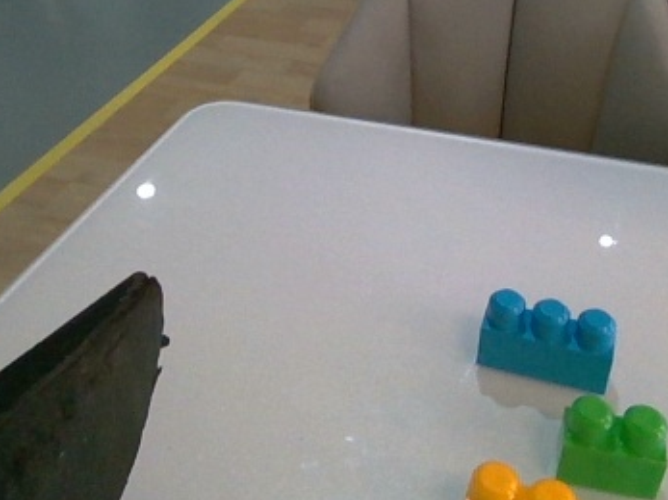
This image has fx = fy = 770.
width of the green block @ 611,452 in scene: 6.3 cm
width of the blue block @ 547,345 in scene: 6.0 cm
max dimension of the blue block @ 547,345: 9.3 cm
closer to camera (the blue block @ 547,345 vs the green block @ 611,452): The green block
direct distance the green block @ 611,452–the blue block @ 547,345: 9.4 cm
